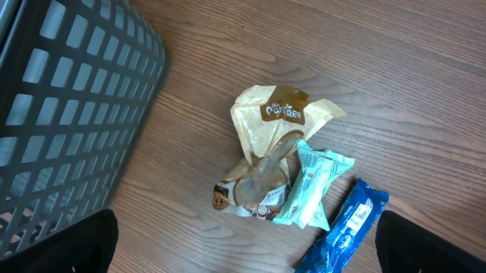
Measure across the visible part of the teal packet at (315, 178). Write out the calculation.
Actual span ≈ 11.2 cm
Edge pixels: (299, 226), (326, 151)
Apparent span = √((326 − 299)² + (226 − 151)²) = 80 px
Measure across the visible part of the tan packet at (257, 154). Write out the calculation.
Actual span ≈ 18.6 cm
Edge pixels: (220, 209), (301, 91)
Apparent span = √((301 − 220)² + (209 − 91)²) = 143 px
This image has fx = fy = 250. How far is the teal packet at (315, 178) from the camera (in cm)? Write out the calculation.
Distance = focal length × actual span ÷ apparent span = 250 × 11.2 ÷ 80 = 35.0 cm
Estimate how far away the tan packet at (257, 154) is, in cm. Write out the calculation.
Distance = focal length × actual span ÷ apparent span = 250 × 18.6 ÷ 143 = 32.5 cm
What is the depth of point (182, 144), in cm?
41.1
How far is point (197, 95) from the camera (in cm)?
40.5
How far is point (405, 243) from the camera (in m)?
0.075
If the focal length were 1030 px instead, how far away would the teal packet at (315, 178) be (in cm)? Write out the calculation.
Distance = focal length × actual span ÷ apparent span = 1030 × 11.2 ÷ 80 = 144.2 cm
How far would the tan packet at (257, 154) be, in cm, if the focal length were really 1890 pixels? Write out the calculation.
Distance = focal length × actual span ÷ apparent span = 1890 × 18.6 ÷ 143 = 245.8 cm
